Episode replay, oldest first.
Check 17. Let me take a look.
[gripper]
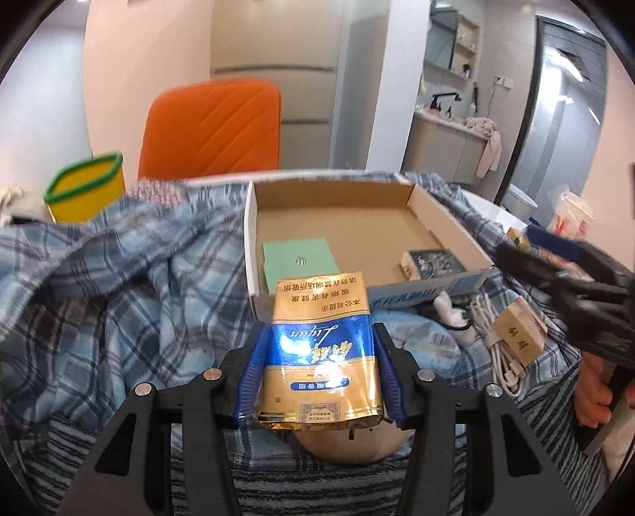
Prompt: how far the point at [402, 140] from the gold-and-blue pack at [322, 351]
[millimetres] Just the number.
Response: 1376

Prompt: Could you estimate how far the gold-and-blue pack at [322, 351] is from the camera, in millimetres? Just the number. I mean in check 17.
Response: 102

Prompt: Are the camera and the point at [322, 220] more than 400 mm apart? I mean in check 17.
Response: nope

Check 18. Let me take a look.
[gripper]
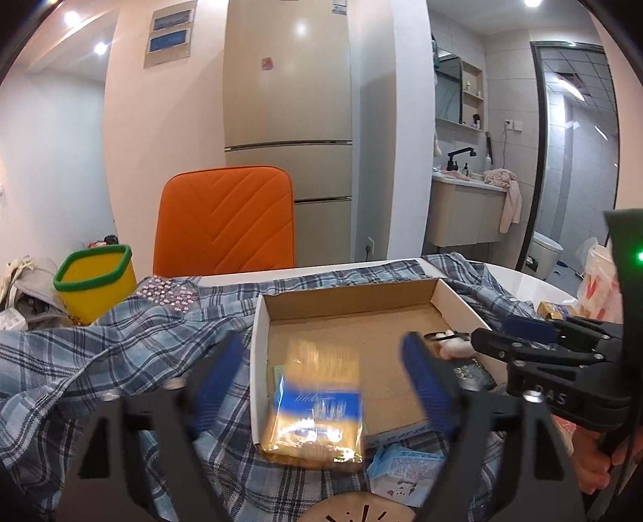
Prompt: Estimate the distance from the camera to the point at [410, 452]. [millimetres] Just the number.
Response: 129

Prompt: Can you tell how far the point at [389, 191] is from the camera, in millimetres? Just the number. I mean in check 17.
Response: 337

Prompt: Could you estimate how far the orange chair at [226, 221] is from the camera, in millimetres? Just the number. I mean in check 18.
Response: 468

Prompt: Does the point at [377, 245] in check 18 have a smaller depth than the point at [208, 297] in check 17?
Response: nope

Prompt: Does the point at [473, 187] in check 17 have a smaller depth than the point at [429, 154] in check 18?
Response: nope

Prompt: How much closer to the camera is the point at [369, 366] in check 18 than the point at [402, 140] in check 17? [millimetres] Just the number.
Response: 931

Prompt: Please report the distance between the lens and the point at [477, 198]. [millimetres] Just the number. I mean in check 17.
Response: 466

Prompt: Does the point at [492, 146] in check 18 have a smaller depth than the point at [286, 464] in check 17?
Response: nope

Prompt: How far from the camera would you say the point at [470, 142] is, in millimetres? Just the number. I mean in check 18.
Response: 1548

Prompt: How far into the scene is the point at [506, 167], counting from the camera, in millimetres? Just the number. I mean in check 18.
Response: 1453

